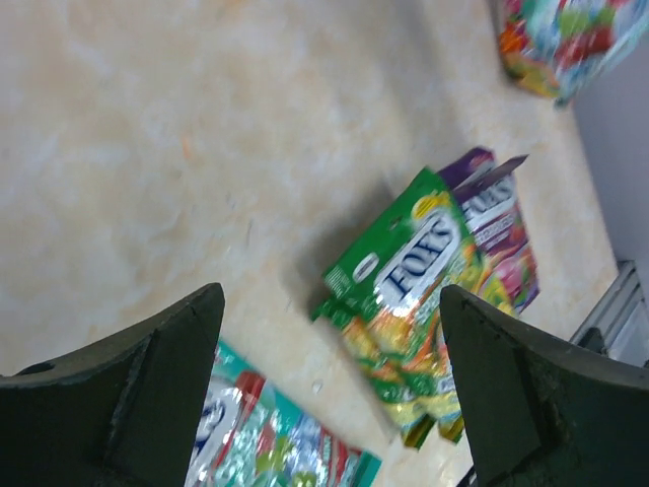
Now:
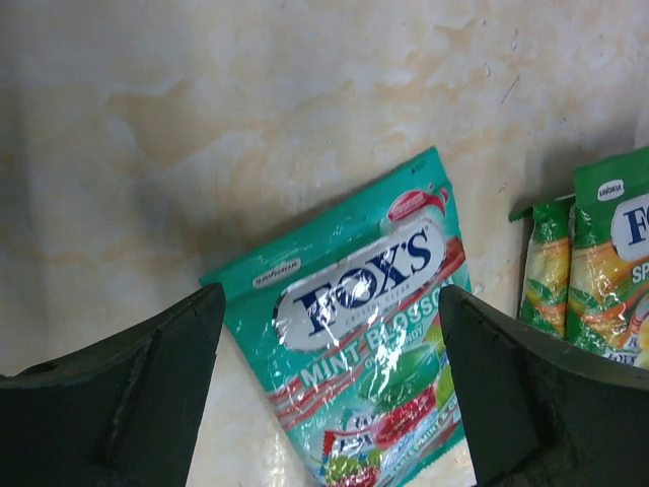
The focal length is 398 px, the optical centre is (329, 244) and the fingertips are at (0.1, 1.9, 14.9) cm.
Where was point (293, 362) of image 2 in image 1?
out of view
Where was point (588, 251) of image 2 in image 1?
[374, 320]
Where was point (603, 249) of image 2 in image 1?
[383, 314]
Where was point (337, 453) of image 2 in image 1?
out of view
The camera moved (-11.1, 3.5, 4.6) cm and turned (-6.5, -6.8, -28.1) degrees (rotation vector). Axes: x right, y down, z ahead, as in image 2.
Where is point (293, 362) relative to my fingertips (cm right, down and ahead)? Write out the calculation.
Match in image 1: out of view, so can't triangulate
Depth ≈ 17.9 cm
Right of the camera = (x - centre x) × depth / focal length = (293 - 329) × 17.9 / 398 = -1.6 cm
Down from the camera = (y - centre y) × depth / focal length = (362 - 244) × 17.9 / 398 = 5.3 cm
From the fingertips = (right, down, depth) - fingertips = (-1.6, 5.3, 17.9) - (0.1, 1.9, 14.9) = (-1.7, 3.4, 3.0) cm
Between the fingers? no
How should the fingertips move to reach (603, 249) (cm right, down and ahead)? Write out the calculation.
Match in image 1: (383, 314)
Lens distortion: small
With the camera's turn undone = (383, 314) rotated by (6.5, 6.8, 28.1) degrees = (400, 299)
Disparity in x = 400 - 603 = -203 px
Pixels from centre = 400 - 329 = 71 px
Depth = (focal length × move right - pixels from centre × move ahead) / disparity = (398 × (-11.1) - 71 × 4.6) / (-203) = (-4417.8 - 326.6) / (-203) = -4744.4 / (-203) = 23.4 cm
Right of the camera ≈ 16.4 cm
Down from the camera ≈ 0.3 cm
From the fingertips = (right, down, depth) - fingertips = (16.4, 0.3, 23.4) - (0.1, 1.9, 14.9) = (16.3, -1.6, 8.5) cm
Between the fingers? no
